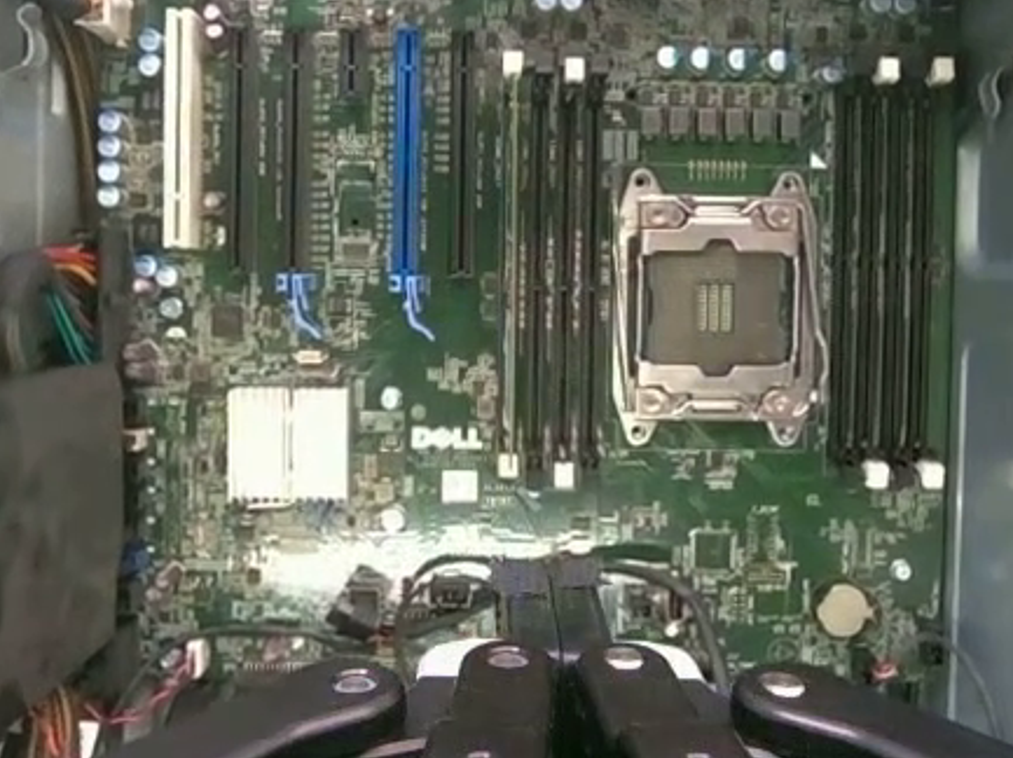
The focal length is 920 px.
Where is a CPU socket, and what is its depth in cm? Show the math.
Location: (714, 272)
Endpoints: (718, 418), (721, 196)
Size in pixels = sqrt((721 - 718)**2 + (418 - 196)**2) = 222 px
True size ~ 8.4 cm
Depth = focal length * true size / size in pixels = 920 * 8.4 / 222 = 34.8 cm
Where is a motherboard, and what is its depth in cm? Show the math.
Location: (539, 221)
Endpoints: (135, 250), (949, 259)
Size in pixels = sqrt((949 - 135)**2 + (259 - 250)**2) = 814 px
True size ~ 31.0 cm
Depth = focal length * true size / size in pixels = 920 * 31.0 / 814 = 35.0 cm
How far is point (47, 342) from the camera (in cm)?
31.2
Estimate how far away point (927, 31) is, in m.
0.351
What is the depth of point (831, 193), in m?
0.352
